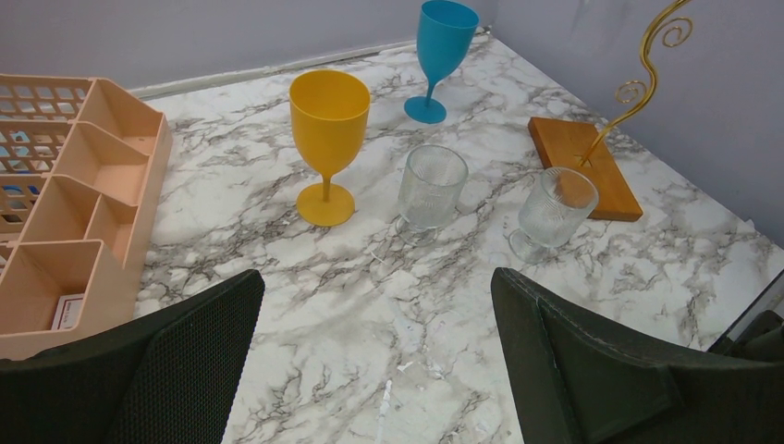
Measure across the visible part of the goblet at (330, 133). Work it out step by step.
Real size ≈ 18.4 cm
Opposite edges: (330, 70), (330, 226)
Size in the image = 226 - 70 = 156 px
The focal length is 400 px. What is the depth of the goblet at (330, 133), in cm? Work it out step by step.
Distance = focal length × real size / size in the image = 400 × 18.4 / 156 = 47.2 cm
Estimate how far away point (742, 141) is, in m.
0.651
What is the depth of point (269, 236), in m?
0.478
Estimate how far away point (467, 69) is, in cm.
80.4
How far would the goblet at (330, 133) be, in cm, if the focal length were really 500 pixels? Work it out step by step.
Distance = focal length × real size / size in the image = 500 × 18.4 / 156 = 59.0 cm
